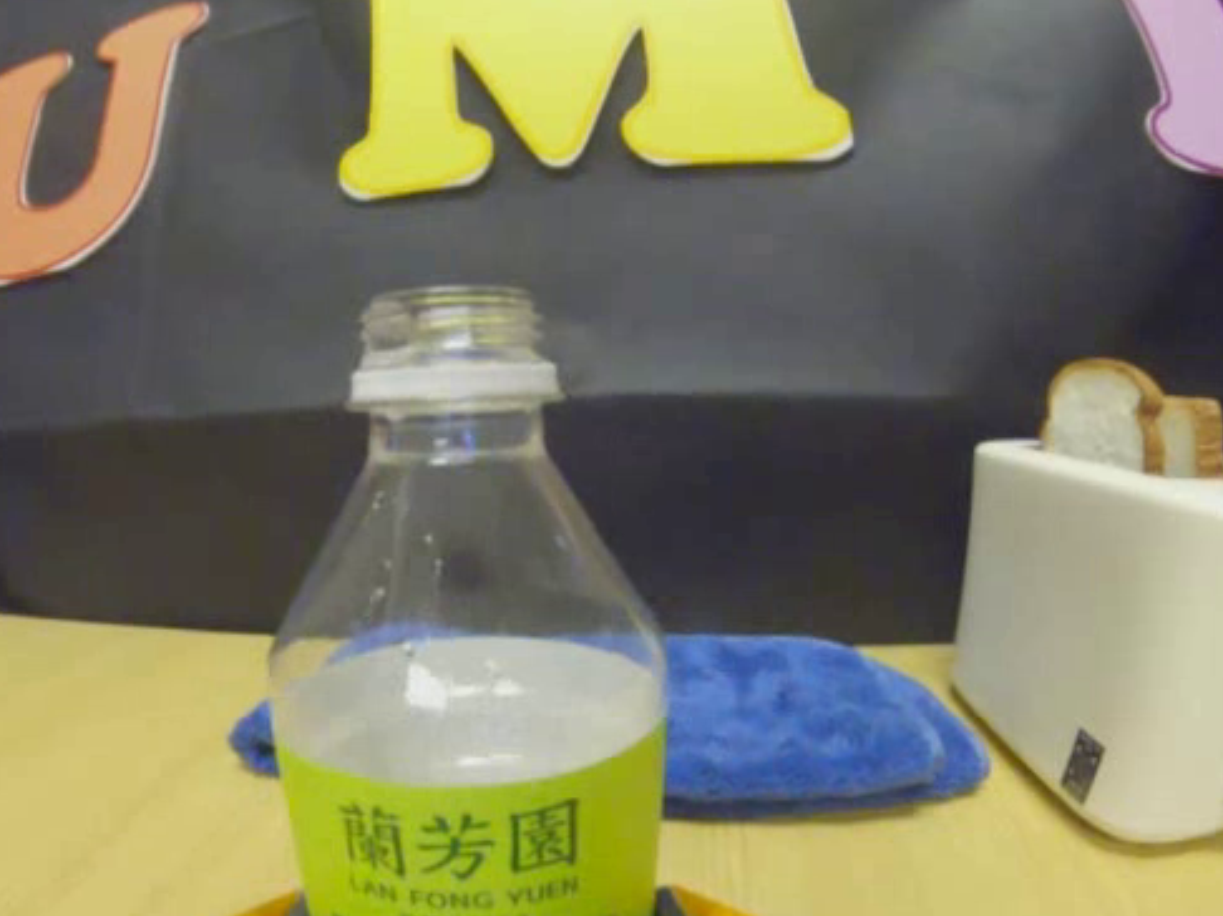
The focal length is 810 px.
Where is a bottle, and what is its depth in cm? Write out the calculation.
Location: (461, 665)
Endpoints: (275, 736), (663, 736)
Size in pixels = 663 - 275 = 388 px
Real size ~ 5.3 cm
Distance from the camera = focal length * real size / size in pixels = 810 * 5.3 / 388 = 11.1 cm
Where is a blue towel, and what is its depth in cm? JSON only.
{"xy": [809, 733], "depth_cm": 32.4}
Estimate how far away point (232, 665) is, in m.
0.531
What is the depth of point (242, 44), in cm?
51.1
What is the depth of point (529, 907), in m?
0.099
